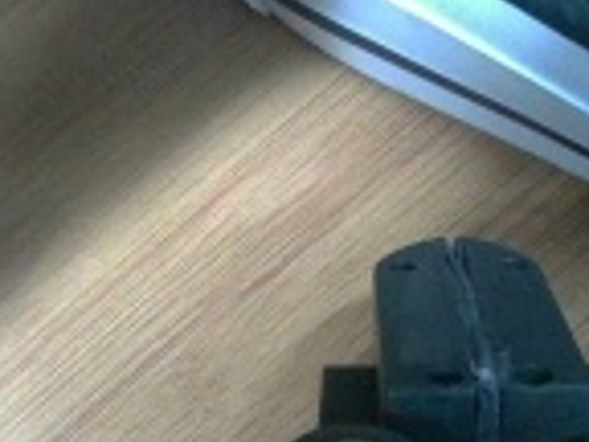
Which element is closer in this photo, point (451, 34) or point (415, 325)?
point (415, 325)

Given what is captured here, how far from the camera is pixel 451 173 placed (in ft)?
0.40

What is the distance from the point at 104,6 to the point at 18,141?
2.8cm

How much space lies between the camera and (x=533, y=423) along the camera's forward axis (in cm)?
7.3

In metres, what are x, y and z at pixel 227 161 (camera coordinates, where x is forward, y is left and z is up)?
(0.137, 0.010, 0.009)

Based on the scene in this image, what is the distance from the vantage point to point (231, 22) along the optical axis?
149mm

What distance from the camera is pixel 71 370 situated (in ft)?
0.43

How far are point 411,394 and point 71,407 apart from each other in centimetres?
6.9

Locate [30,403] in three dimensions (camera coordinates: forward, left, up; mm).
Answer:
(130, 38, -27)

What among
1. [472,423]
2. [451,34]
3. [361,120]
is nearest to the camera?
[472,423]

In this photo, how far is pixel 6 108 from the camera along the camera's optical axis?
158 mm

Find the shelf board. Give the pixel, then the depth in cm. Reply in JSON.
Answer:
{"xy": [14, 210], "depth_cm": 14.8}

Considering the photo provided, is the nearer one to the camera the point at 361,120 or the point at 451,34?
the point at 451,34

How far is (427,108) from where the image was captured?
0.13 metres

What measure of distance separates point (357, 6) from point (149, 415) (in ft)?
0.20

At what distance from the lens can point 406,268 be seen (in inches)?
3.71

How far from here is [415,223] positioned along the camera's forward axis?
0.12m
